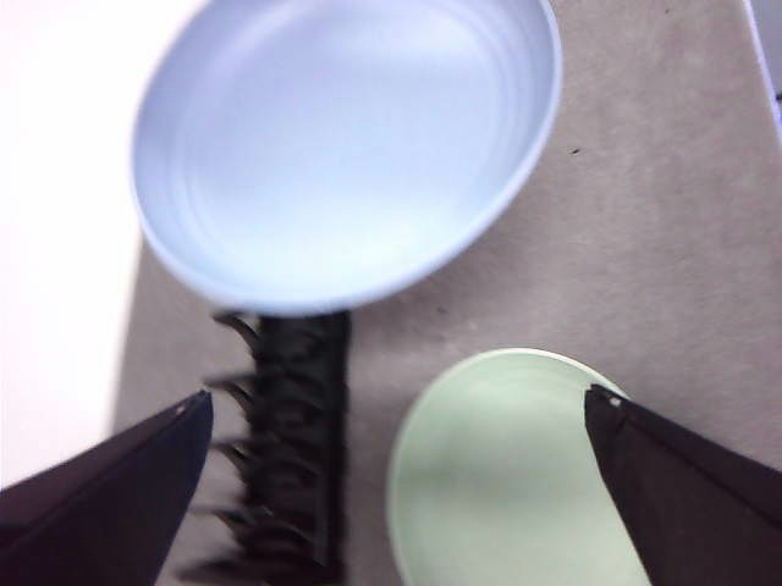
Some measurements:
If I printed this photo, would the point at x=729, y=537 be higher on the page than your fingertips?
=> No.
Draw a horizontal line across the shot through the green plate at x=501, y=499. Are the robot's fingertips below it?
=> No.
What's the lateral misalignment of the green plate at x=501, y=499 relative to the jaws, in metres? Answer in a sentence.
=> The side offset from the fingertips to the green plate at x=501, y=499 works out to 0.070 metres right.
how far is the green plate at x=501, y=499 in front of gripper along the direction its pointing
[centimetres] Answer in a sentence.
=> The forward offset of the green plate at x=501, y=499 from the gripper's fingertips along the gripper's axis is 19.7 centimetres.
